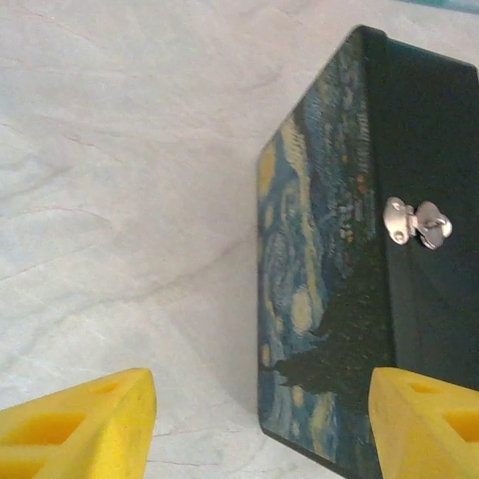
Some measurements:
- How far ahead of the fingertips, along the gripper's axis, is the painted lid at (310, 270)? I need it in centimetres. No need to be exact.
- 15 centimetres.
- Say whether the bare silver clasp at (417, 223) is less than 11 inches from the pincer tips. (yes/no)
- Yes.
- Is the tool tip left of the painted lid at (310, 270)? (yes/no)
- Yes.
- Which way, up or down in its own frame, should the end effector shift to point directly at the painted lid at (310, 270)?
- Down.
